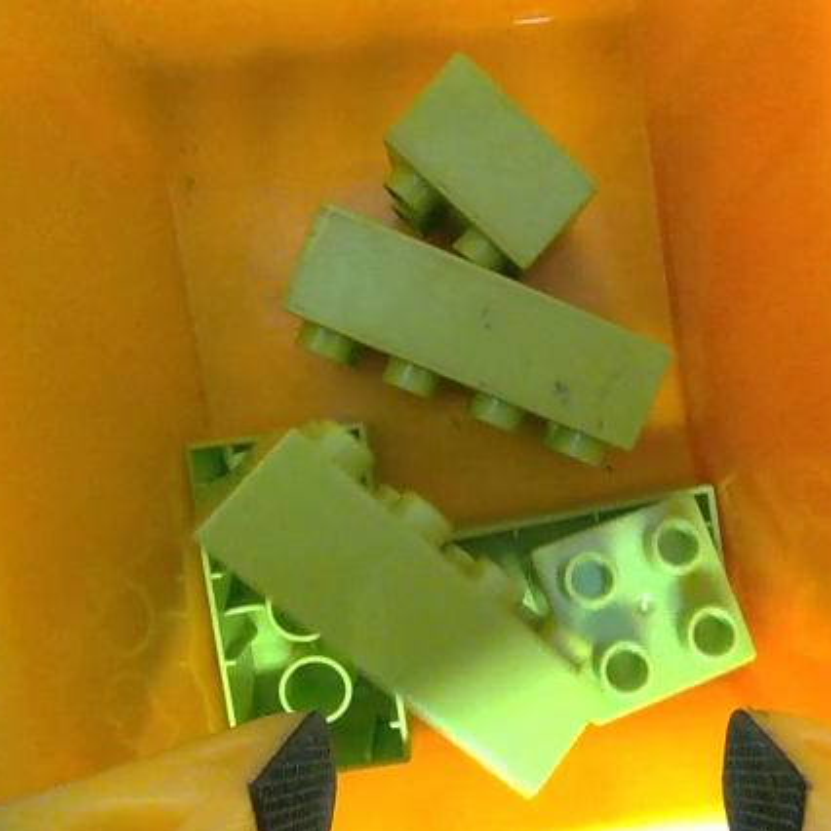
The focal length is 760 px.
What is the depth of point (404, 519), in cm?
11.1
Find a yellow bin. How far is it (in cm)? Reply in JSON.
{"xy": [110, 174], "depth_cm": 12.2}
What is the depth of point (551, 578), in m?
0.129
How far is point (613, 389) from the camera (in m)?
0.129
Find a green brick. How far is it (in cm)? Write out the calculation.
Location: (474, 160)
Opposite edges: (406, 111), (548, 241)
Apparent span = √((548 − 406)² + (241 − 111)²) = 193 px
True span ≈ 3.1 cm
Distance = focal length × true span ÷ apparent span = 760 × 3.1 ÷ 193 = 12.2 cm
